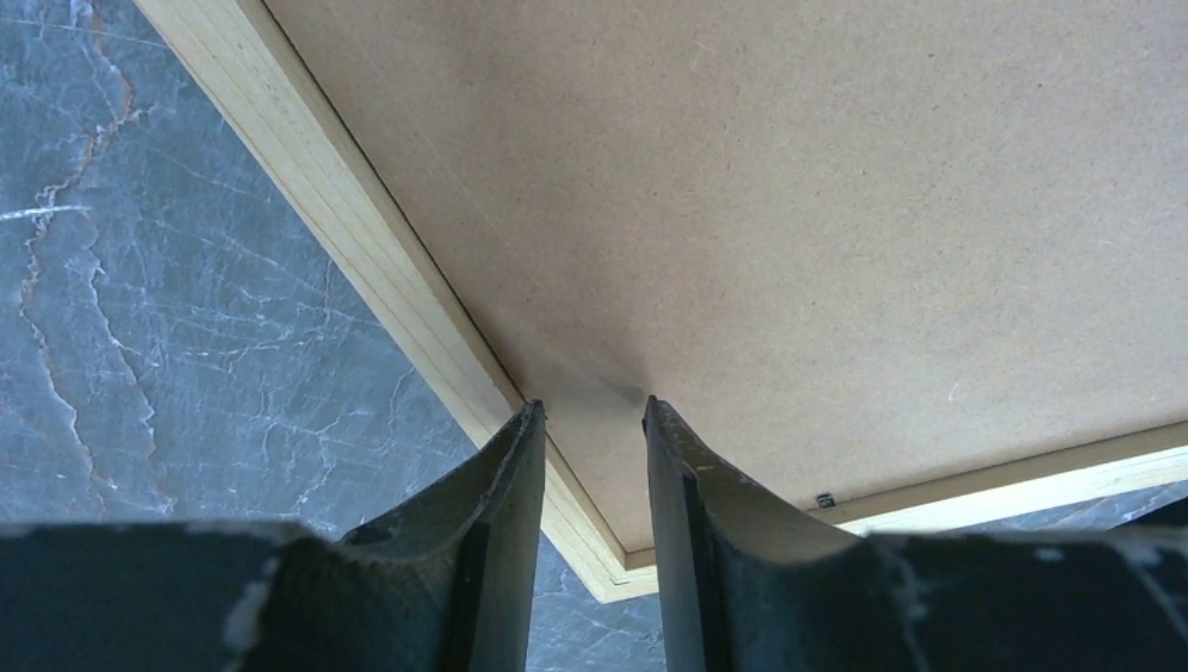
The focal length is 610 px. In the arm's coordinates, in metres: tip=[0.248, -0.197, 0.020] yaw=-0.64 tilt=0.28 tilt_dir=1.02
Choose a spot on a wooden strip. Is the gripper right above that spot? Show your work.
Wooden strip: at (224, 35)
Going straight down, the gripper lands at: (596, 394)
Offset right in the image ≈ -0.061 m
Offset up in the image ≈ 0.084 m
Image right, in the arm's axes = (cos(yaw), sin(yaw)) = (cos(-0.64), sin(-0.64)) = (0.802, -0.597)
Image up, in the arm's axes = (-sin(yaw), cos(yaw)) = (0.597, 0.802)
Move = offset right × image right + offset up × image up = -0.061 × (0.802, -0.597) + 0.084 × (0.597, 0.802) = (0.001, 0.104) m
Goal = tip + move = (0.248, -0.197) + (0.001, 0.104) = (0.249, -0.093) m
Length of the move = √(0.001² + 0.104²) = 0.104 m
Lined up (within 0.02 m)? 0.104 ≥ 0.02, so no
